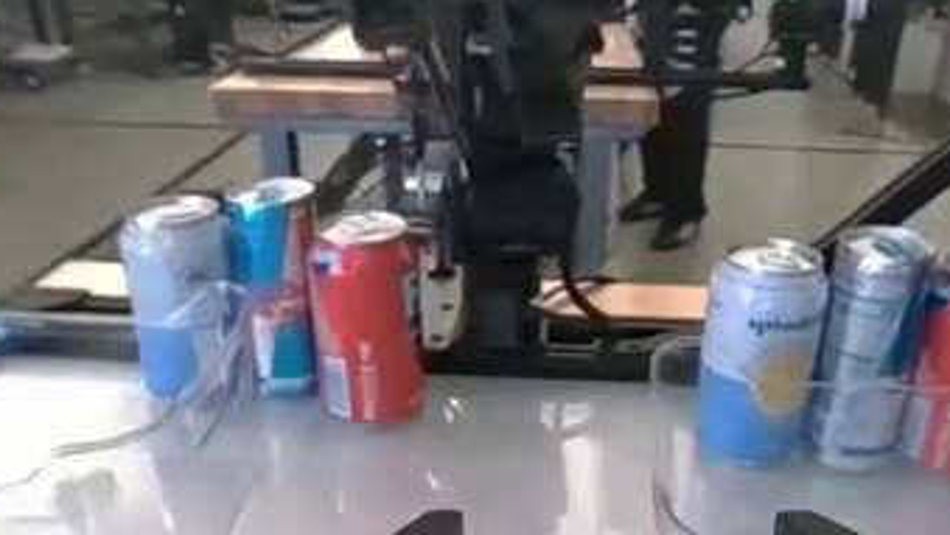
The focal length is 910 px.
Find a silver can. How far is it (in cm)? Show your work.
Position in the image: (884, 267)
Endpoints: (846, 470), (890, 227)
Size in pixels = √((890 - 846)² + (470 - 227)²) = 247 px
Real size ≈ 14.2 cm
Depth = focal length × real size / size in pixels = 910 × 14.2 / 247 = 52.3 cm
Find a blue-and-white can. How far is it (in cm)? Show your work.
Position in the image: (172, 233)
Endpoints: (165, 200), (198, 374)
Size in pixels = √((198 - 165)² + (374 - 200)²) = 177 px
Real size ≈ 10.8 cm
Depth = focal length × real size / size in pixels = 910 × 10.8 / 177 = 55.5 cm
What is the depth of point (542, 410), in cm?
60.0
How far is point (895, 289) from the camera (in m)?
0.490
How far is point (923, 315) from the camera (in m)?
0.506
